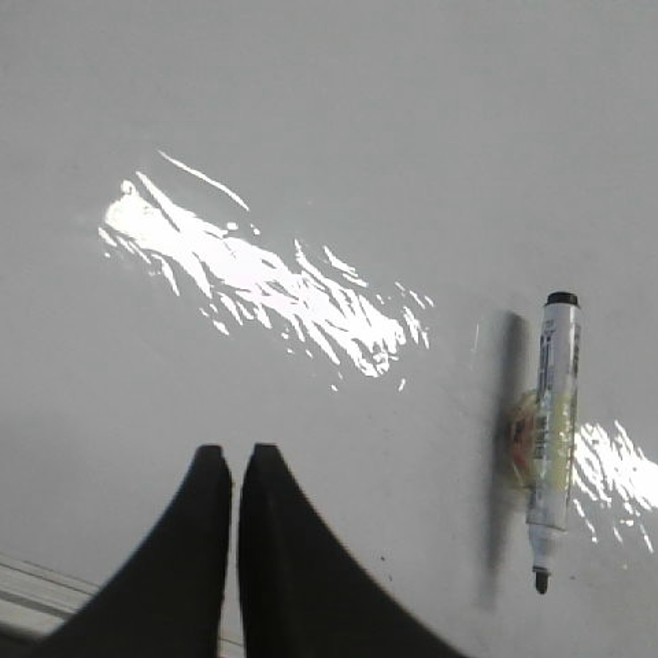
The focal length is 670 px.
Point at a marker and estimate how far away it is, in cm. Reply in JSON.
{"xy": [561, 328], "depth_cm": 30.4}
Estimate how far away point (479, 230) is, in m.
0.326
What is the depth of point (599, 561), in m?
0.317
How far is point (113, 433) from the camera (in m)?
0.225
